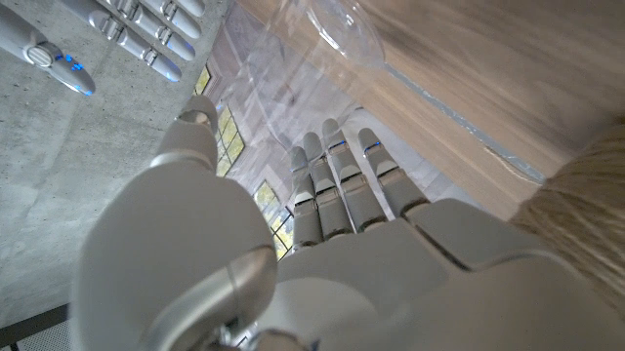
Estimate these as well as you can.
How far does the spot at x=529, y=62 lie from the point of view of this shot? (in centimetres) Answer: 11.6 centimetres
Now find how far the spot at x=247, y=22 is from the spot at x=417, y=50. (in centimetres) Answer: 61.1 centimetres
Depth check: which is nearer the camera, the spot at x=114, y=68 or the spot at x=172, y=106? Answer: the spot at x=114, y=68
Please tell me the depth of the spot at x=159, y=128 as seen from the camera. (in centimetres) Answer: 85.3 centimetres
distance from camera to the spot at x=560, y=37? (in centimetres) Answer: 9.7 centimetres
Does the spot at x=417, y=50 appear closer to the camera than the spot at x=247, y=22 in this picture? Yes or no? Answer: yes
